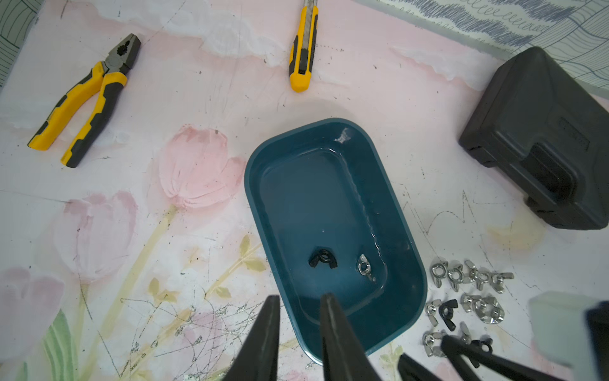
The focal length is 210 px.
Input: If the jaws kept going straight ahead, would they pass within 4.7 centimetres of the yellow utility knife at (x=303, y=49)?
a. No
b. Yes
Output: a
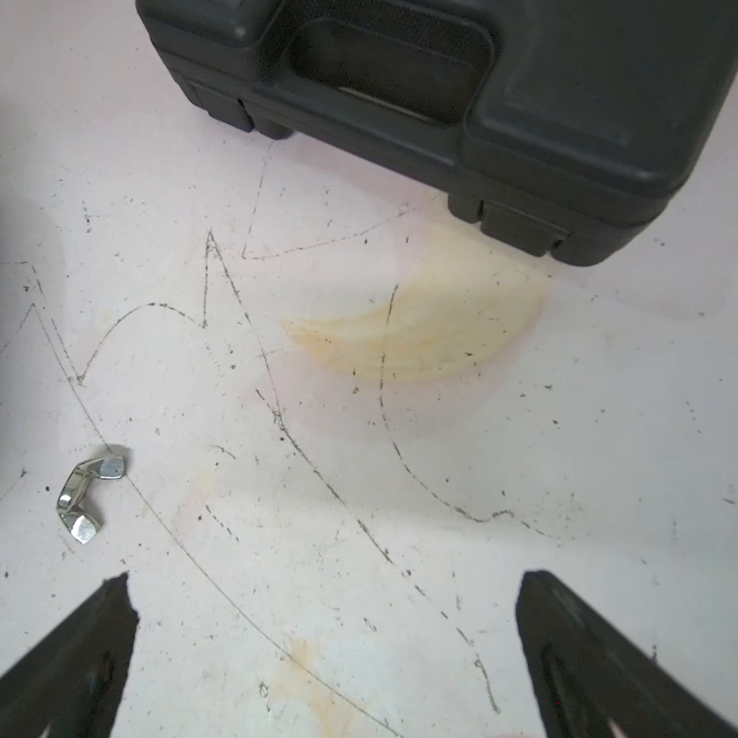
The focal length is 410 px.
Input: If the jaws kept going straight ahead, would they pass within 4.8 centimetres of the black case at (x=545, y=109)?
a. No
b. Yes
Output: a
